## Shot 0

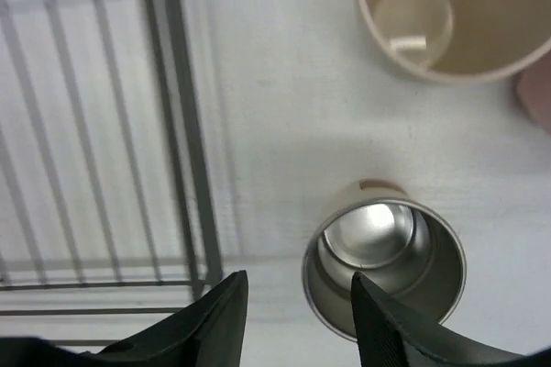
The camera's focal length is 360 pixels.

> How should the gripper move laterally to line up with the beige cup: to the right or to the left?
Right.
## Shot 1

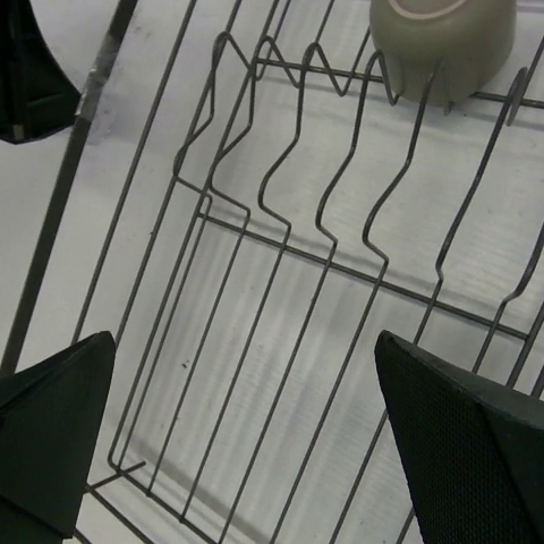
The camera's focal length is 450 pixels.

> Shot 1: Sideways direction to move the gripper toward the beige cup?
Right.
